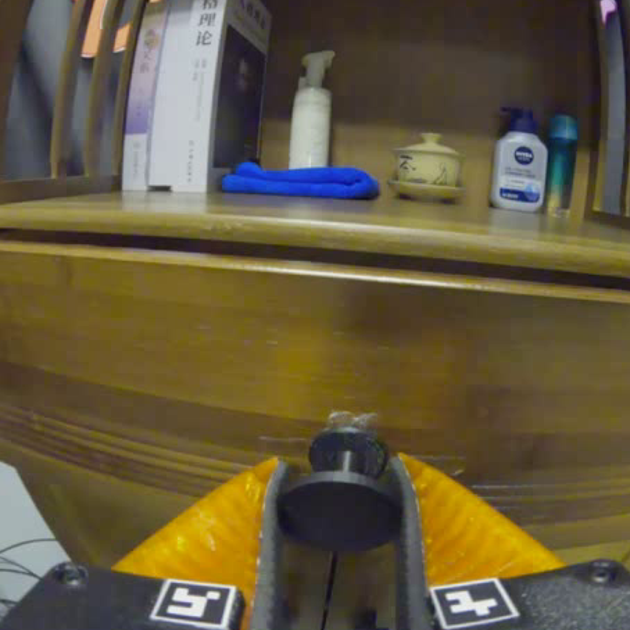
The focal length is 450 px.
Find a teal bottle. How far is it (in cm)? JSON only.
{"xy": [562, 160], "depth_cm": 47.2}
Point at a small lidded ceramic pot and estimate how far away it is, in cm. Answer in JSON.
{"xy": [428, 164], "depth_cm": 43.8}
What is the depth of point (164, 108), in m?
0.366
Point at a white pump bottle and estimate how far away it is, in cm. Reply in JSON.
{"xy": [311, 114], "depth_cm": 46.0}
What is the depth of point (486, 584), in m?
0.062
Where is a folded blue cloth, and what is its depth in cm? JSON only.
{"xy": [300, 182], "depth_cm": 38.8}
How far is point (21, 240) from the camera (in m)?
0.212
